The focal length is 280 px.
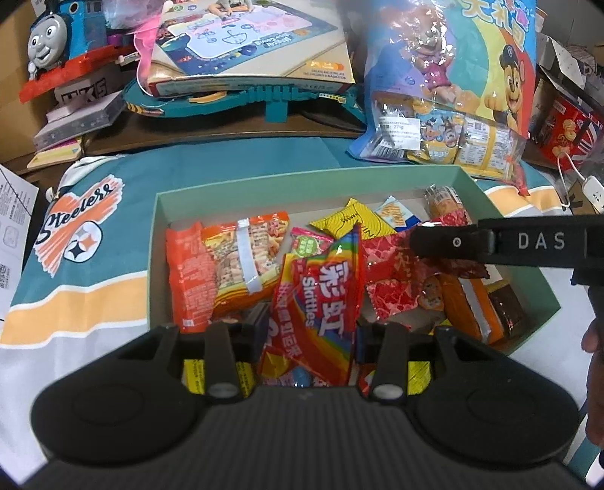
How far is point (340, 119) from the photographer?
1.529ft

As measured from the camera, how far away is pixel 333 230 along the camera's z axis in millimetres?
278

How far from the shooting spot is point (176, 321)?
0.681 ft

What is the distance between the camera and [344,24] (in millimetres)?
375

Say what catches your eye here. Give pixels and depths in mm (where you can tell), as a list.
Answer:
- green box (302, 179): 286 mm
- toy train (56, 40)
- drawing-mat box (250, 40): 336 mm
- orange cracker pack (242, 259): 208 mm
- large cartoon snack bag (453, 82): 343 mm

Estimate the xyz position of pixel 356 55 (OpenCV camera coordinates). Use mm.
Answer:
(86, -310, 387)

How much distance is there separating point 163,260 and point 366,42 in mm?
436

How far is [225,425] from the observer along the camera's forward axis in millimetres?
47

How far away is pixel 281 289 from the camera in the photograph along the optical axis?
159 mm

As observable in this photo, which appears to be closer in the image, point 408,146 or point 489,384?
point 489,384

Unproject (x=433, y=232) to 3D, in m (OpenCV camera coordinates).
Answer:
(0.072, -0.006, 0.147)

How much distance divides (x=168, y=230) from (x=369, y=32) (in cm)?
41.6

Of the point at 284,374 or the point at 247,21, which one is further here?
the point at 247,21

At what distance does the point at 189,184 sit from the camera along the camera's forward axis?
0.34m

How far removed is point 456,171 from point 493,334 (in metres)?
0.23

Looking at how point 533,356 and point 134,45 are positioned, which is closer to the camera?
point 533,356

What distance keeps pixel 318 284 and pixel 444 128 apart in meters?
0.37

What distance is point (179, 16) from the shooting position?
0.30 m
